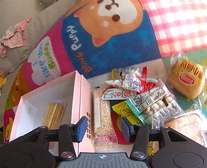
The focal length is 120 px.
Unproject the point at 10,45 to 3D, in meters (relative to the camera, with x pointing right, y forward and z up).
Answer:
(-0.875, 0.856, 0.381)

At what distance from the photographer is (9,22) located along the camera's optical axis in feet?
2.913

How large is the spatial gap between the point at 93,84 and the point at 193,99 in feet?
0.702

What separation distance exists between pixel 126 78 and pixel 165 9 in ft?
0.541

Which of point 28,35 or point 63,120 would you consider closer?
point 63,120

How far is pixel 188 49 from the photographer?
206 millimetres

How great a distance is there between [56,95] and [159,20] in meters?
0.279

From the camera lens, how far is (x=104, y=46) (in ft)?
0.820

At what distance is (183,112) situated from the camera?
14.2 cm

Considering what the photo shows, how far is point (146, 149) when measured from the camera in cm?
5.9

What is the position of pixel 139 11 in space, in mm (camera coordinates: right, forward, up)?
(72, 202, 145)

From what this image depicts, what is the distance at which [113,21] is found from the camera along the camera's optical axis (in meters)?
0.226

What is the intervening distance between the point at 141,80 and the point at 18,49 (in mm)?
1184

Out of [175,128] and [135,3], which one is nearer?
[175,128]

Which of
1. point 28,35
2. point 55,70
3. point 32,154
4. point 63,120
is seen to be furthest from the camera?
point 28,35

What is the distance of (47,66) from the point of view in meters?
0.307

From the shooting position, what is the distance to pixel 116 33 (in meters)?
0.232

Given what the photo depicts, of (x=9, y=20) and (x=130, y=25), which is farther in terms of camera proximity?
(x=9, y=20)

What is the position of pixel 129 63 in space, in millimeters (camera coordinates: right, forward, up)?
(54, 254, 45)

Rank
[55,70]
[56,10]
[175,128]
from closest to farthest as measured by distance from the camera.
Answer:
[175,128], [55,70], [56,10]

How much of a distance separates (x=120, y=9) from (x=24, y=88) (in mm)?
386

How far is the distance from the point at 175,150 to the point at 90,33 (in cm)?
25.3

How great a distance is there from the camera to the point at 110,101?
8.93 inches
